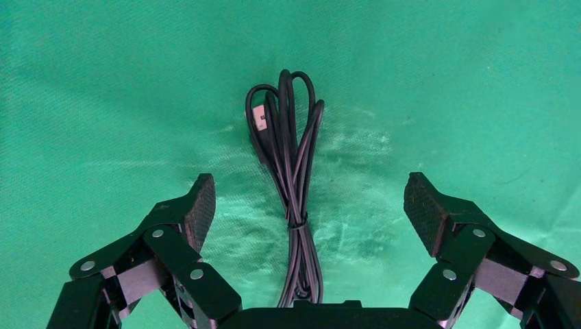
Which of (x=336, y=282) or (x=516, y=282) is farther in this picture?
(x=336, y=282)

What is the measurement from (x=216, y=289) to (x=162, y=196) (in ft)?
0.324

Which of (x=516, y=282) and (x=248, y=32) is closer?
(x=516, y=282)

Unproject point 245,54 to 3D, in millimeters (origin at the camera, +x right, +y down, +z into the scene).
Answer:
(-23, -56, 148)

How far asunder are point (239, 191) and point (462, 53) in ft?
0.477

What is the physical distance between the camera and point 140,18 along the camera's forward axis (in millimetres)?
137

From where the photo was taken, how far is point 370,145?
0.558 feet

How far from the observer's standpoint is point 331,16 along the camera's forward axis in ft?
0.489

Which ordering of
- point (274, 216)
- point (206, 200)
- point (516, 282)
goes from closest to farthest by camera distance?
point (516, 282) < point (206, 200) < point (274, 216)

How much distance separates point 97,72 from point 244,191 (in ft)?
0.300

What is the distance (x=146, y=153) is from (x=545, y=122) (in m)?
0.235

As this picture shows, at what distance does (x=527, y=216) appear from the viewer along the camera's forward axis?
0.657ft

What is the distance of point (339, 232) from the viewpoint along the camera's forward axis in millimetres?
181

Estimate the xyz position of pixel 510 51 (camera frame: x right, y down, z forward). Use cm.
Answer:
(12.4, -6.6, 16.8)

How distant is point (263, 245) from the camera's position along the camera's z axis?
176 millimetres

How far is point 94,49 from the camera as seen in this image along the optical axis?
13.7 cm

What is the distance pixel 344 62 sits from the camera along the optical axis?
0.511ft

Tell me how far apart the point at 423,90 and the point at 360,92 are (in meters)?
0.037

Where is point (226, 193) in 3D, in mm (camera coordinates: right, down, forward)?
(-36, 14, 164)

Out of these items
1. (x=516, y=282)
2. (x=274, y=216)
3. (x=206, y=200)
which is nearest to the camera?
(x=516, y=282)

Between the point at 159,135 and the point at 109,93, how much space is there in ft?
0.096

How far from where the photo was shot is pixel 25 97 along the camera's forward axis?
0.138 metres
